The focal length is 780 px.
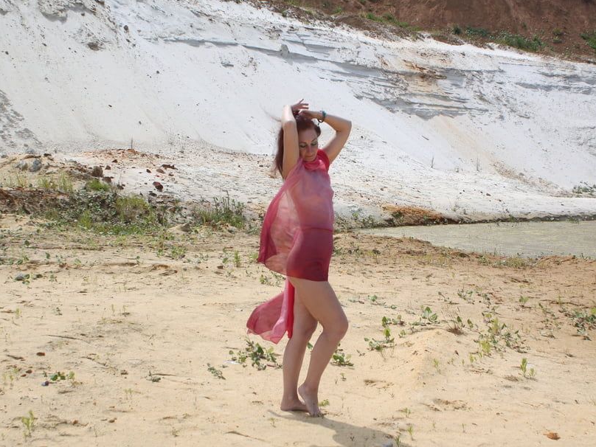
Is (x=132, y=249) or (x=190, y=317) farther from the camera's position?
(x=132, y=249)

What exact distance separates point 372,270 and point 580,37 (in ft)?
102

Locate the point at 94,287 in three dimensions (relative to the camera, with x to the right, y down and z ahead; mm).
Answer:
(-1765, 555, 6818)

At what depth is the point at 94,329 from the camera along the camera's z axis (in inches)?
213

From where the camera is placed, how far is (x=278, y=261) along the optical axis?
4046 mm

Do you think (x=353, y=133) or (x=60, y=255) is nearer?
(x=60, y=255)

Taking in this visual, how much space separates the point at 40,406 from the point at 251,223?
8662mm

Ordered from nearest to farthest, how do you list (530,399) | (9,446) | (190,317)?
(9,446) → (530,399) → (190,317)

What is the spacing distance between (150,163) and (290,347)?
10801 millimetres

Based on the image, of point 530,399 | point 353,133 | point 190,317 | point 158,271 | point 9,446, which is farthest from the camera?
point 353,133

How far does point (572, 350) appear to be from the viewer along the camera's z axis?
20.3 feet

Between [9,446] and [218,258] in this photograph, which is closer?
[9,446]

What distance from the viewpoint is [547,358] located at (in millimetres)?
5804

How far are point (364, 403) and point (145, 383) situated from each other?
4.18ft

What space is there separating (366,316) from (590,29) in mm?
34472

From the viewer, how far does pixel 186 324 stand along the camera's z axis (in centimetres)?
586

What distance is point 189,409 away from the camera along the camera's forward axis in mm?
4154

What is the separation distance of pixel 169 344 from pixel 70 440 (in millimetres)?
1718

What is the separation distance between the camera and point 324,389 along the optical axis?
477cm

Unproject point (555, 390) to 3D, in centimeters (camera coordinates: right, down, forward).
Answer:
(166, 108, 498)

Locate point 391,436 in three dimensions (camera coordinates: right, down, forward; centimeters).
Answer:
(48, 109, 398)

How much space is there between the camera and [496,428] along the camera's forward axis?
422cm

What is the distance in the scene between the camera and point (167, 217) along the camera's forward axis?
40.2 feet
